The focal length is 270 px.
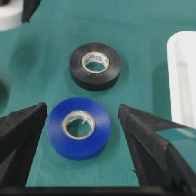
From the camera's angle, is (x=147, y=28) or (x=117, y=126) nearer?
(x=117, y=126)

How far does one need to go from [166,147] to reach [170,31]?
0.364 metres

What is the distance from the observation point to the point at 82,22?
0.422 m

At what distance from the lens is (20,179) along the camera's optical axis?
11.6 cm

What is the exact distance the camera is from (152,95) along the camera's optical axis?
13.94 inches

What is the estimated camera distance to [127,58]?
387mm

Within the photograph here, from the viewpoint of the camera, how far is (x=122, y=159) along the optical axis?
30.6 cm

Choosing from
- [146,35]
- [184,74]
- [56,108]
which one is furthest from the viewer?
[146,35]

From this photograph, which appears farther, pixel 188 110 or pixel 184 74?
pixel 184 74

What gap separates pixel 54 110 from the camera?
12.30 inches

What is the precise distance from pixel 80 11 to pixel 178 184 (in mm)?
394

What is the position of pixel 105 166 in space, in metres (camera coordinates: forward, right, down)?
(0.300, 0.008, 0.077)

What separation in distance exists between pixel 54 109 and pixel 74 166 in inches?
2.80

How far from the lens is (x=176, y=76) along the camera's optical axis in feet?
1.056

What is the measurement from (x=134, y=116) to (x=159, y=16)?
353 millimetres

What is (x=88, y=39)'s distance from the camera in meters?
0.402

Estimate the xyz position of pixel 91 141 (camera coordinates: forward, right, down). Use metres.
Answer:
(0.295, -0.008, 0.048)

